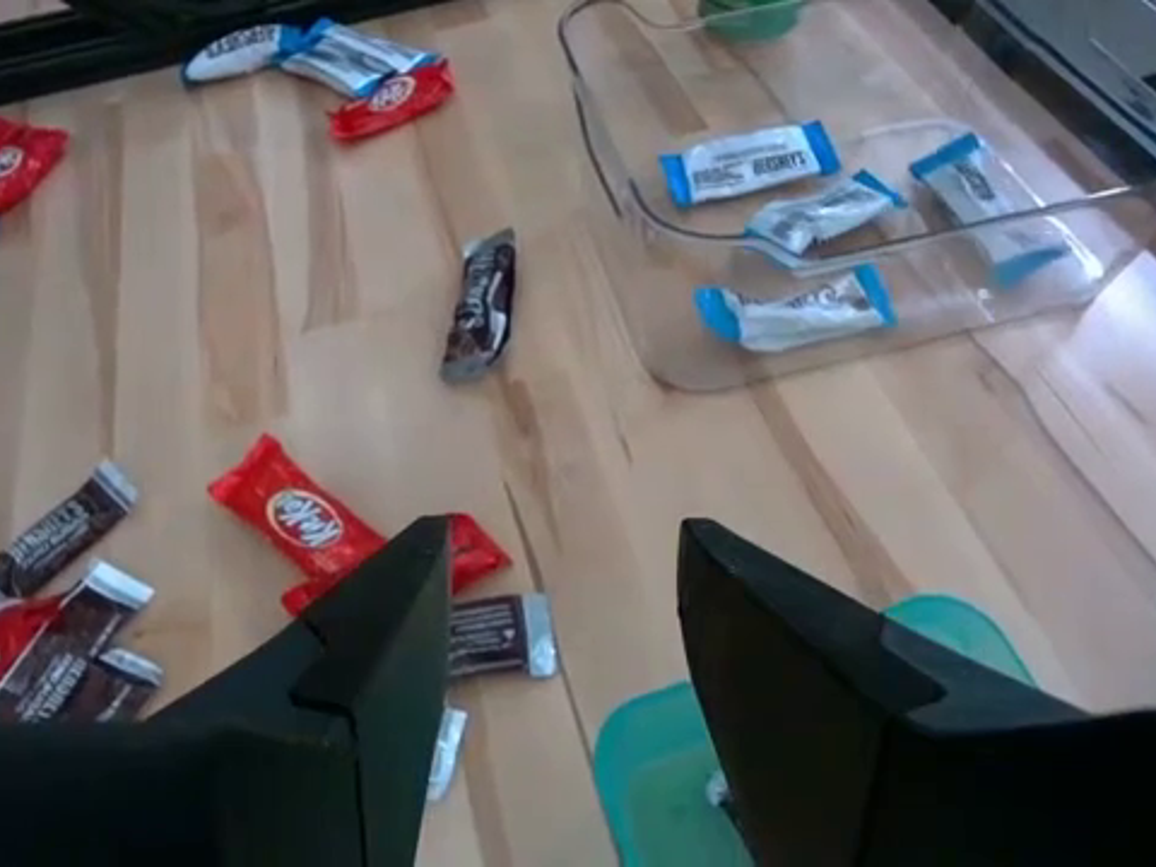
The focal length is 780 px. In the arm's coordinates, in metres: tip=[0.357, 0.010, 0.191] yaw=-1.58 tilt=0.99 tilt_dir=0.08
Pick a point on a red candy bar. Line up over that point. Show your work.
Red candy bar: pixel (268, 492)
Spot straight below the gripper: (611, 789)
Error right in the picture: about -0.136 m
Error up in the picture: about 0.122 m
Picture right, in the arm's axes = (cos(yaw), sin(yaw)) = (cos(-1.58), sin(-1.58)) = (-0.009, -1.000)
Picture up, in the arm's axes = (-sin(yaw), cos(yaw)) = (1.000, -0.009)
Move = error right * picture right + error up * picture up = -0.136 * (-0.009, -1.000) + 0.122 * (1.000, -0.009) = (0.123, 0.135) m
Goal = tip + move = (0.357, 0.010) + (0.123, 0.135) = (0.480, 0.145) m
Length of the move = sqrt(0.123^2 + 0.135^2) = 0.183 m
Lined up to begin with (within 0.02 m)? 0.183 >= 0.02, so no
